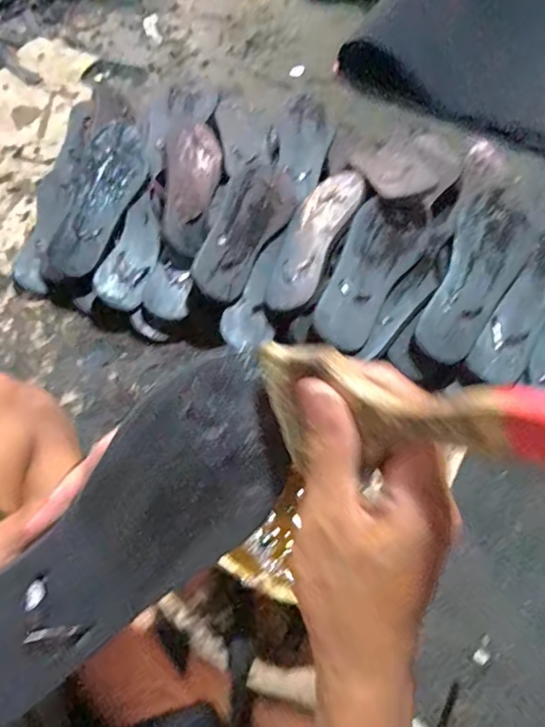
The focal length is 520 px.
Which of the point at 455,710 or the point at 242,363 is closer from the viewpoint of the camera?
the point at 242,363

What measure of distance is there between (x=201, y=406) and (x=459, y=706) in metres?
0.43

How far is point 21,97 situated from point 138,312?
60.1 cm

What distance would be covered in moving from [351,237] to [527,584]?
448 millimetres

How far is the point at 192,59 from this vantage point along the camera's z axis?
108.5 centimetres

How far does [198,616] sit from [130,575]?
0.30 m

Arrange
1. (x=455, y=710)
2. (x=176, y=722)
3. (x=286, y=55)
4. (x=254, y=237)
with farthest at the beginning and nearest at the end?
(x=286, y=55), (x=254, y=237), (x=455, y=710), (x=176, y=722)

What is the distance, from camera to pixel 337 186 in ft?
2.40

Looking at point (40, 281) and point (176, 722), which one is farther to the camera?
point (40, 281)

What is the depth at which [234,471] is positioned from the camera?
298 millimetres

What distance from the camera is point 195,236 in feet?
2.29

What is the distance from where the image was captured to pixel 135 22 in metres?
1.14

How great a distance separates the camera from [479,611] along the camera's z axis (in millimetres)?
546

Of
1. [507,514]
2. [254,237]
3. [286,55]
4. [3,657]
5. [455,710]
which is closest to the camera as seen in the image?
[3,657]

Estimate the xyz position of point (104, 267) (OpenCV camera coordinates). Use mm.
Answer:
(-226, -129, 694)

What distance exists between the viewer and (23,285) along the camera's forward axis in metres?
0.74

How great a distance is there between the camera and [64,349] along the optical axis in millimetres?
702

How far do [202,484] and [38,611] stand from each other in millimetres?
106

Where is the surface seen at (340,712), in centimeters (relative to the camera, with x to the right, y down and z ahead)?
(2.9, 14.9, 22.0)

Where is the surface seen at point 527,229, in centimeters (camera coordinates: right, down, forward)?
(33.2, -17.5, 67.2)

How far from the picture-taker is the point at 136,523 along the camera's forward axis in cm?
28.9

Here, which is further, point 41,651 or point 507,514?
point 507,514

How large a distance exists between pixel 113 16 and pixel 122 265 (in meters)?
0.81
